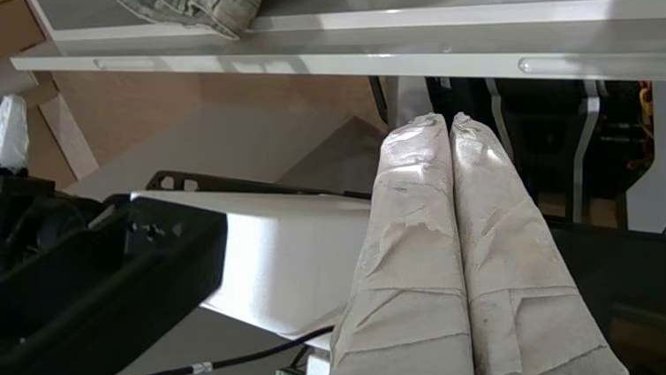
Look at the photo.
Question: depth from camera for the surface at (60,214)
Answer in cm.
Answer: That's 63.2 cm.

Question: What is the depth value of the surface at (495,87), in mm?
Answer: Maybe 976 mm.

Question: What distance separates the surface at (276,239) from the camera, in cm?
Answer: 35.0 cm, roughly.

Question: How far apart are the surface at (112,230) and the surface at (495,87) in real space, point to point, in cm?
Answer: Looks like 75.8 cm.

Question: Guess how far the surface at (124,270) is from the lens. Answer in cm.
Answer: It's 32.0 cm away.

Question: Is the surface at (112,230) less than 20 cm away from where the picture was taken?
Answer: no

